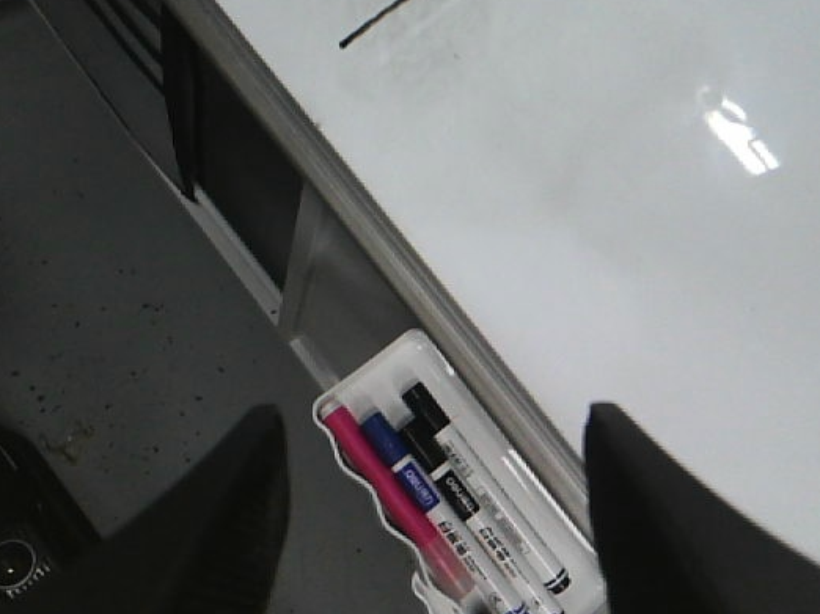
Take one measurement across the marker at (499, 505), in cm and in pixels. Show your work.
Real span: about 14.2 cm
Edge pixels: (410, 390), (564, 589)
Span in the image = sqrt((564 - 410)^2 + (589 - 390)^2) = 252 px
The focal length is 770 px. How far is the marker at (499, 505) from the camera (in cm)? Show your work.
Distance from the camera = focal length * real span / span in the image = 770 * 14.2 / 252 = 43.4 cm
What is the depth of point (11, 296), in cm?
106.3
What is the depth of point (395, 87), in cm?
32.0
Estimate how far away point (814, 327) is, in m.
0.262
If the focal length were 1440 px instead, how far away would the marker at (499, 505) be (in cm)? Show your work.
Distance from the camera = focal length * real span / span in the image = 1440 * 14.2 / 252 = 81.1 cm
